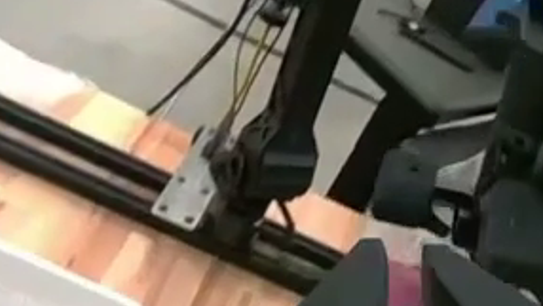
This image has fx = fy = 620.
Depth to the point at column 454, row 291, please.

~82 mm

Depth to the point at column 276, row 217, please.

~767 mm

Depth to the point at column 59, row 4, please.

~2544 mm

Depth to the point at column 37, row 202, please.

~654 mm

